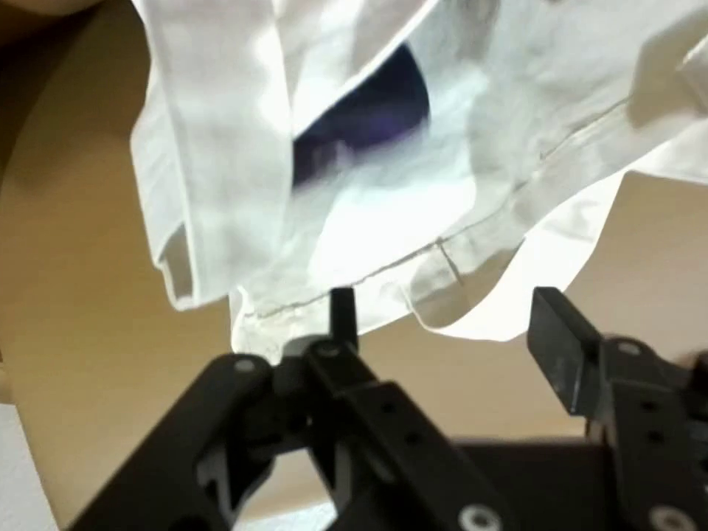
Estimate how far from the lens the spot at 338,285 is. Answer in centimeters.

About 32.1cm

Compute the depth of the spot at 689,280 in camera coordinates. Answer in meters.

About 0.320m

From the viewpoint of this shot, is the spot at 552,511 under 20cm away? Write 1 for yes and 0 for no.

1

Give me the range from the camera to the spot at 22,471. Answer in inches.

About 26.8in

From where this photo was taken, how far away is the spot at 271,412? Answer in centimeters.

About 11.3cm

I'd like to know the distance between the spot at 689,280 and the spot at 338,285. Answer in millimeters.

About 206mm

